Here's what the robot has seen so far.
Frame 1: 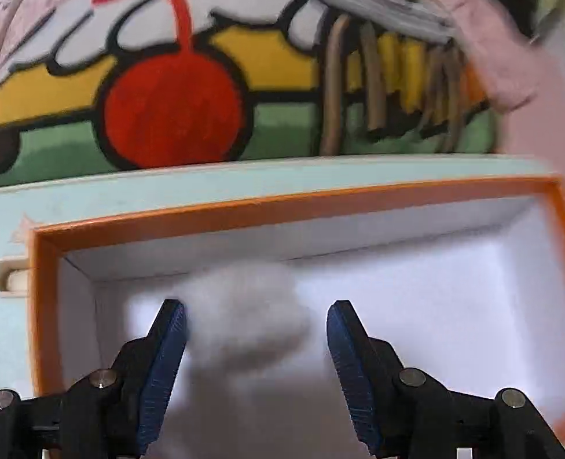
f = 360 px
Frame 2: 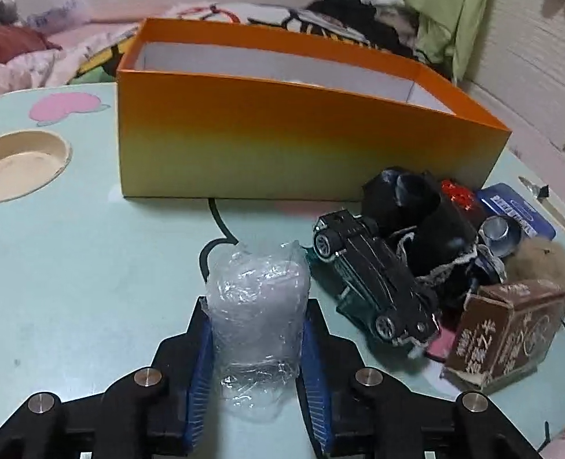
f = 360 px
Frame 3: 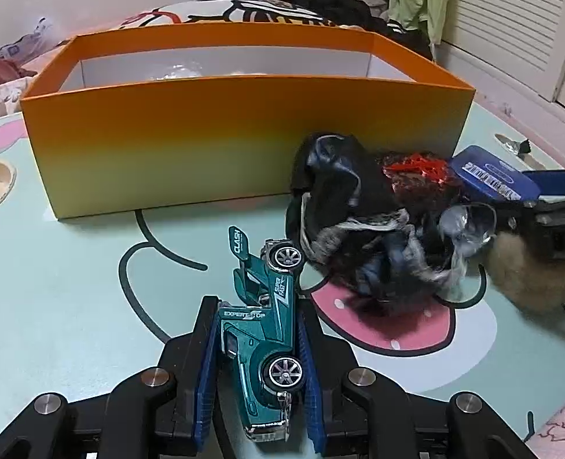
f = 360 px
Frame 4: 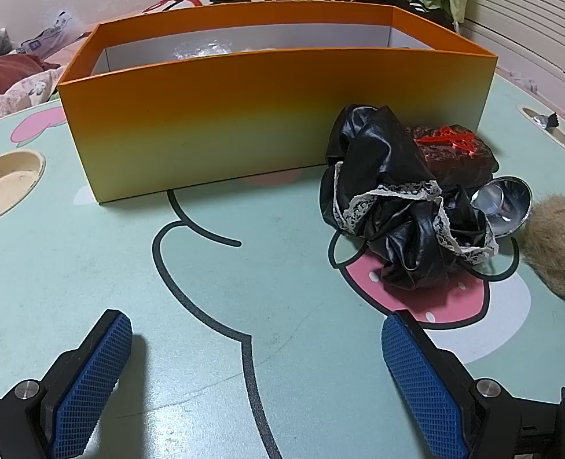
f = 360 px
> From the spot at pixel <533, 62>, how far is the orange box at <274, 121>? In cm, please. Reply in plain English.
The straight-line distance between the spot at pixel <533, 62> and the orange box at <274, 121> is 108.2 cm.
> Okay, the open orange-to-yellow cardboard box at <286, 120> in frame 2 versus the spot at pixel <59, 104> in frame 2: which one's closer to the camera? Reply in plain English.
Looking at the open orange-to-yellow cardboard box at <286, 120> in frame 2 and the spot at pixel <59, 104> in frame 2, what sits nearer the lens is the open orange-to-yellow cardboard box at <286, 120> in frame 2.
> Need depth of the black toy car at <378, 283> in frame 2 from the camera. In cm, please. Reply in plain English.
The camera's distance to the black toy car at <378, 283> in frame 2 comes out to 13.1 cm.
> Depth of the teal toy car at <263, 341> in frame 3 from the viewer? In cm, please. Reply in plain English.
The scene depth at the teal toy car at <263, 341> in frame 3 is 10.0 cm.
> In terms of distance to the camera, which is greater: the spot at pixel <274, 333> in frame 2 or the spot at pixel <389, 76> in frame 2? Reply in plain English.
Looking at the spot at pixel <274, 333> in frame 2 and the spot at pixel <389, 76> in frame 2, the one further back is the spot at pixel <389, 76> in frame 2.
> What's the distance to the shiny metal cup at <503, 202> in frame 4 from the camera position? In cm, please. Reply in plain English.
The camera's distance to the shiny metal cup at <503, 202> in frame 4 comes out to 15.0 cm.
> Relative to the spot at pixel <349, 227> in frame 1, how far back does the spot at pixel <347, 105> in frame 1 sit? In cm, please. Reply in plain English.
Seen from the camera, the spot at pixel <347, 105> in frame 1 lies further off than the spot at pixel <349, 227> in frame 1 by about 3.8 cm.
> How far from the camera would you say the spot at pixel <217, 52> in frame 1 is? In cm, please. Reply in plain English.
Seen from the camera, the spot at pixel <217, 52> in frame 1 lies at a depth of 15.7 cm.
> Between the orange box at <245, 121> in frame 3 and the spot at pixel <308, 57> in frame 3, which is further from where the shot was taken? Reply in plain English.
Of the spot at pixel <308, 57> in frame 3 and the orange box at <245, 121> in frame 3, the one with the larger depth is the spot at pixel <308, 57> in frame 3.
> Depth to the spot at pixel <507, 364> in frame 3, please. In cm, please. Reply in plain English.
The scene depth at the spot at pixel <507, 364> in frame 3 is 12.5 cm.
